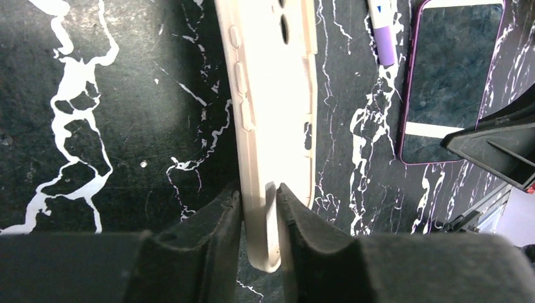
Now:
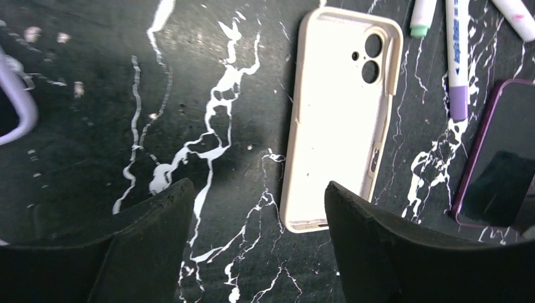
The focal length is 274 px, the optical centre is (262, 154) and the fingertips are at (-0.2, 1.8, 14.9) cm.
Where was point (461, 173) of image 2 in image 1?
[398, 119]
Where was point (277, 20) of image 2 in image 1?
out of view
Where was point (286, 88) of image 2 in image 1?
[171, 73]
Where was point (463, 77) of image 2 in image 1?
[386, 15]
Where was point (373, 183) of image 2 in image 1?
[313, 160]
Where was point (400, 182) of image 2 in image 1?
[342, 147]
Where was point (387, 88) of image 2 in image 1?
[306, 46]
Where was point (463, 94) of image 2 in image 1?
[389, 35]
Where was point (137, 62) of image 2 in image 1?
out of view
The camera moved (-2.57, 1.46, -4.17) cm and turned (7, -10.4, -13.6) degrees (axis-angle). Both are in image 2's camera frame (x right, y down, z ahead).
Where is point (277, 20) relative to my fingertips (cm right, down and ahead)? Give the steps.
Same point in image 1: out of view, so can't triangulate
Depth by eye: about 16.1 cm
Right of the camera = (x - centre x) * depth / focal length = (277 - 262) * 16.1 / 274 = 0.9 cm
Down from the camera = (y - centre y) * depth / focal length = (20 - 154) * 16.1 / 274 = -7.9 cm
From the fingertips = (right, down, depth) - fingertips = (0.9, -7.9, 16.1) - (-0.2, 1.8, 14.9) = (1.1, -9.7, 1.2) cm
Would closing now pinch that exact spot? no
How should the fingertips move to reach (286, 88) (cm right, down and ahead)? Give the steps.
Same point in image 1: (171, 73)
Lens distortion: small
With the camera's turn undone = (171, 73) rotated by (-7, 10.4, 13.6) degrees = (241, 98)
Parallax in x = 241 - 286 = -45 px
Pixels from centre = 241 - 262 = -21 px
Depth = (focal length * move right - pixels from centre * move ahead) / parallax = (274 * (-2.57) - (-21) * (-4.17)) / (-45) = (-704.18 - 87.57) / (-45) = -791.75 / (-45) = 17.6 cm
Right of the camera = (x - centre x) * depth / focal length = (286 - 262) * 17.6 / 274 = 1.5 cm
Down from the camera = (y - centre y) * depth / focal length = (88 - 154) * 17.6 / 274 = -4.2 cm
From the fingertips = (right, down, depth) - fingertips = (1.5, -4.2, 17.6) - (-0.2, 1.8, 14.9) = (1.7, -6.0, 2.7) cm
Would closing now pinch that exact spot? no
